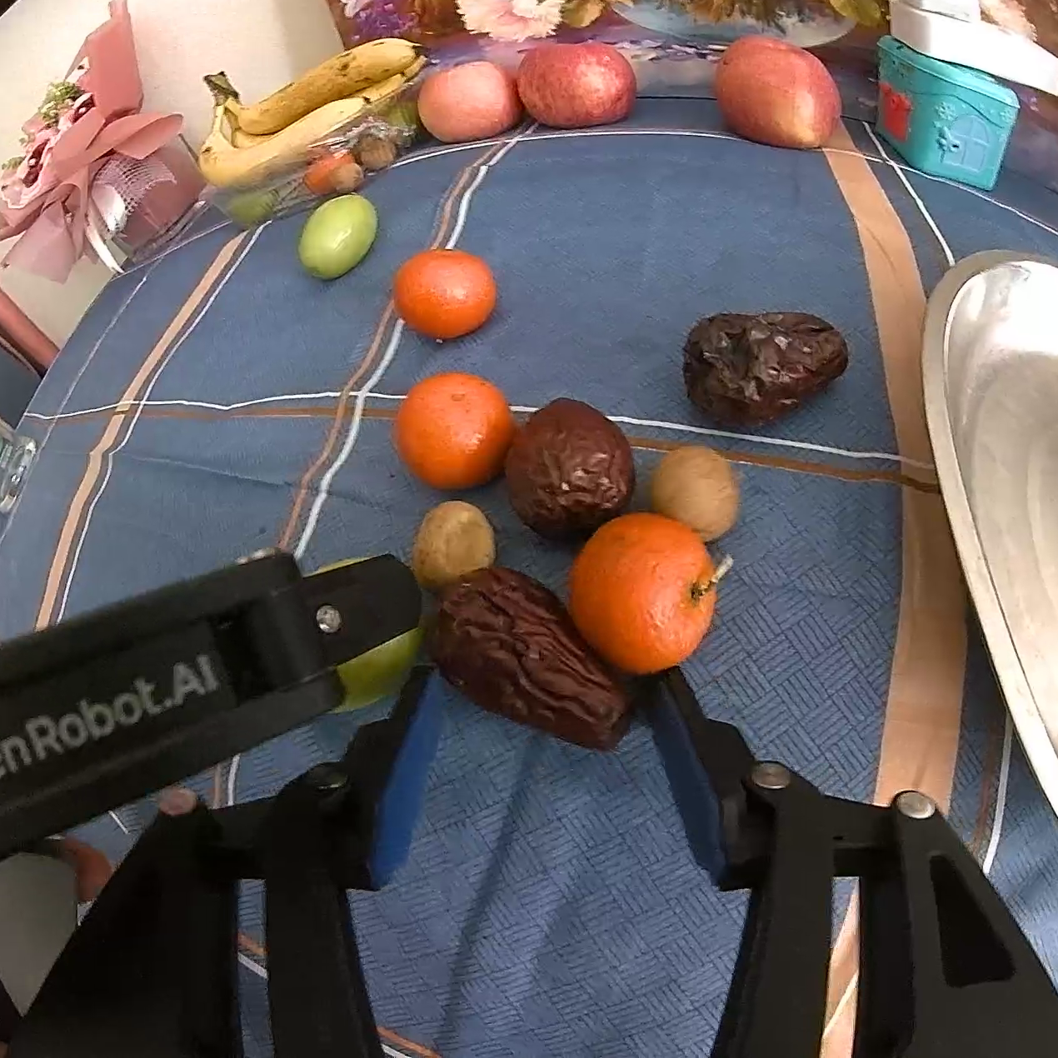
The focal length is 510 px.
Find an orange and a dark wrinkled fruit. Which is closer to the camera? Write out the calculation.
Orange: at (454, 427), depth ≈ 13.8 cm
Dark wrinkled fruit: at (505, 642), depth ≈ 11.3 cm
Depths: 11.3 < 13.8
Closer to the camera: dark wrinkled fruit
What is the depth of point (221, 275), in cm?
28.4
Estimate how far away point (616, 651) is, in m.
0.108
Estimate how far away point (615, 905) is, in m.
0.104
